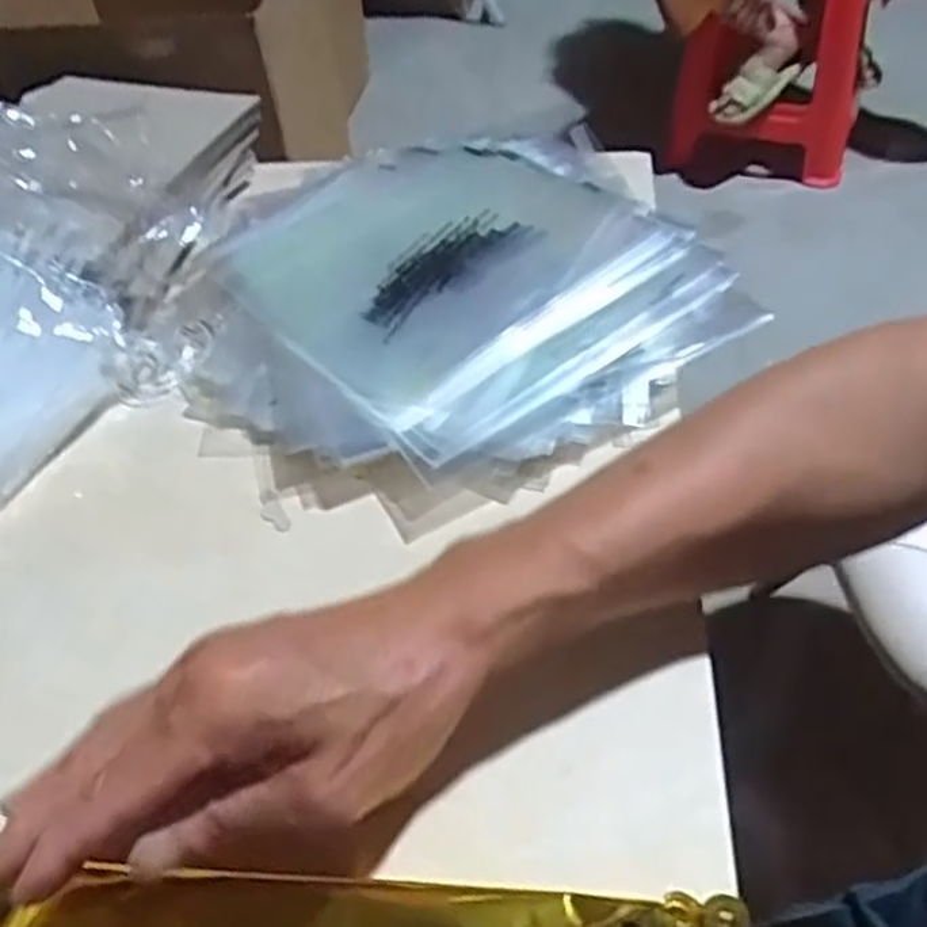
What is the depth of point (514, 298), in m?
0.501
